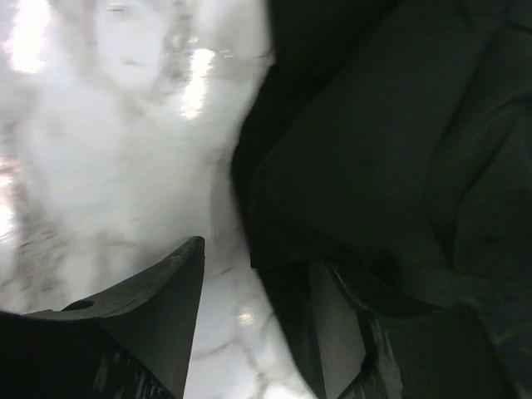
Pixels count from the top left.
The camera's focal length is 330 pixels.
Operator: Report the distance the black cloth at (386, 162) lies ahead of the fingertips along the gripper's heading. [millimeters]
Robot: ~25 millimeters
Operator: What lateral offset separates the black cloth at (386, 162) from the gripper's fingertips, in millimeters?
Robot: 59 millimeters right
